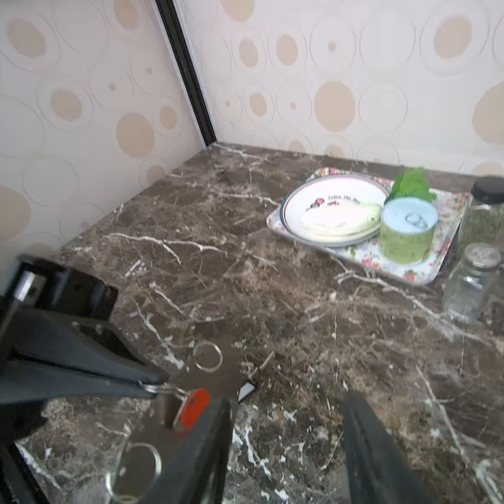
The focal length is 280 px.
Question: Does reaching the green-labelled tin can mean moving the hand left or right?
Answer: right

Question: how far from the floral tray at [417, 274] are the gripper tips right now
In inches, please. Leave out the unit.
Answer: 14.1

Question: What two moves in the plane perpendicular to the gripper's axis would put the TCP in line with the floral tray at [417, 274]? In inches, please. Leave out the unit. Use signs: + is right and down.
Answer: 7.4, 4.8

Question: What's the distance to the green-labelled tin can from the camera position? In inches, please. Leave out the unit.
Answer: 15.2

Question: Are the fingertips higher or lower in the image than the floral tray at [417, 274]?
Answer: lower

